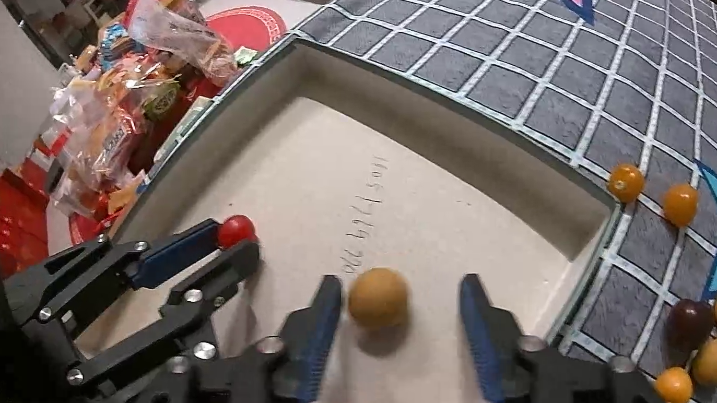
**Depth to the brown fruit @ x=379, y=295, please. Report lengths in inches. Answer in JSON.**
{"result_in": 4.6}

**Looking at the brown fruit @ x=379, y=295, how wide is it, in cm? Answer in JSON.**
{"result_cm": 2.3}

